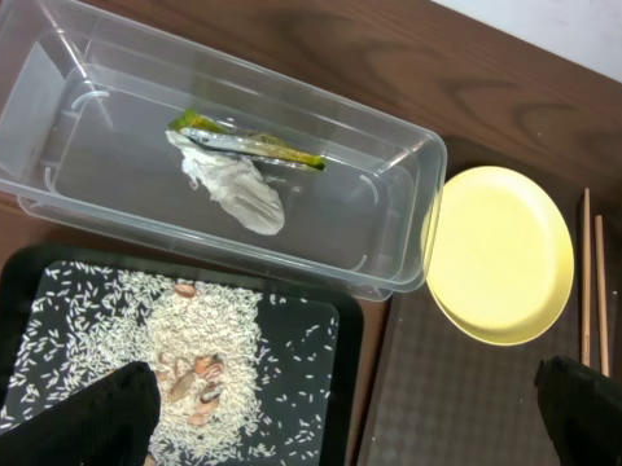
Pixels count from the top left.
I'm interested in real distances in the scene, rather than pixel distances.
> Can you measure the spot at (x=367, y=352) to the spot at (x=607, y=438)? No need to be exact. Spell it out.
Three hundred thirty-eight millimetres
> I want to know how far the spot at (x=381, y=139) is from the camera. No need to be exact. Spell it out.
Three hundred sixty-two millimetres
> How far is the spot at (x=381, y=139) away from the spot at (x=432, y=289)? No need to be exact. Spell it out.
One hundred fifty-six millimetres
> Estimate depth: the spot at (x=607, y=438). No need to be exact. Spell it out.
Sixty-five millimetres
